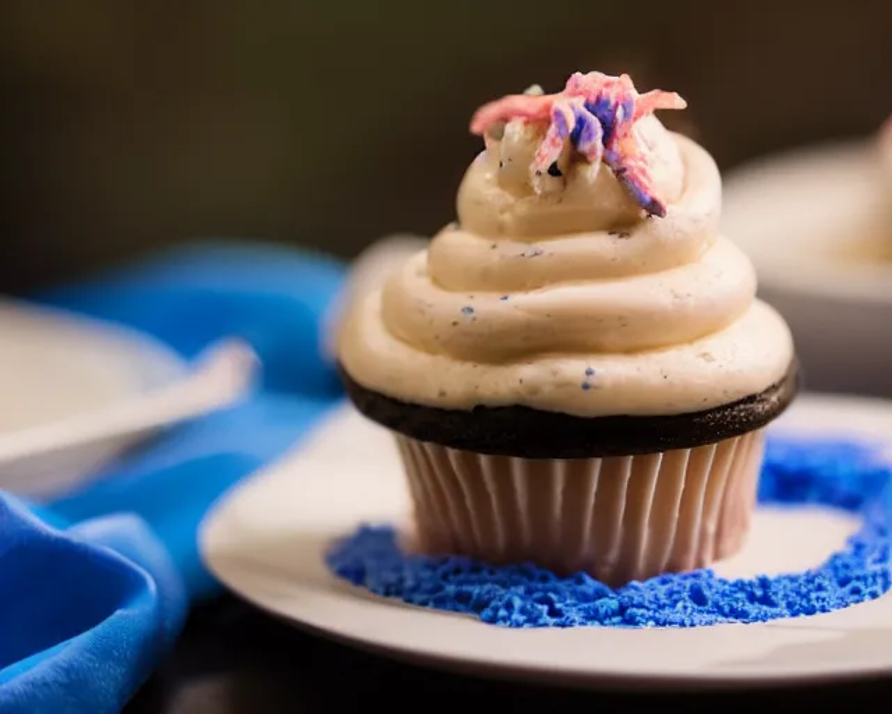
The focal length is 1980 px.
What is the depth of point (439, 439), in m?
0.341
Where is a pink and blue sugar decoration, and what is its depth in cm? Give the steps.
Pixel: (588, 128)
Edge pixels: (482, 106), (641, 145)
Span in the image = sqrt((641 - 482)^2 + (145 - 106)^2) = 164 px
Physical span ≈ 2.8 cm
Distance = focal length * physical span / span in the image = 1980 * 2.8 / 164 = 33.8 cm
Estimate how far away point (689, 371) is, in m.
0.331
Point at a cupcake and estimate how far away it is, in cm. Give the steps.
Pixel: (577, 349)
Edge pixels: (577, 77), (577, 571)
Span in the image = 571 - 77 = 494 px
Physical span ≈ 8.5 cm
Distance = focal length * physical span / span in the image = 1980 * 8.5 / 494 = 34.1 cm
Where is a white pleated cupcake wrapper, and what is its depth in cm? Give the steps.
Pixel: (587, 508)
Edge pixels: (414, 508), (754, 505)
Span in the image = sqrt((754 - 414)^2 + (508 - 505)^2) = 340 px
Physical span ≈ 6.0 cm
Distance = focal length * physical span / span in the image = 1980 * 6.0 / 340 = 34.9 cm
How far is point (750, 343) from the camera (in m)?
0.341
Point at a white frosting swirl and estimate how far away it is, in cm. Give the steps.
Pixel: (574, 297)
Edge pixels: (357, 310), (754, 285)
Span in the image = sqrt((754 - 357)^2 + (310 - 285)^2) = 398 px
Physical span ≈ 6.8 cm
Distance = focal length * physical span / span in the image = 1980 * 6.8 / 398 = 33.8 cm
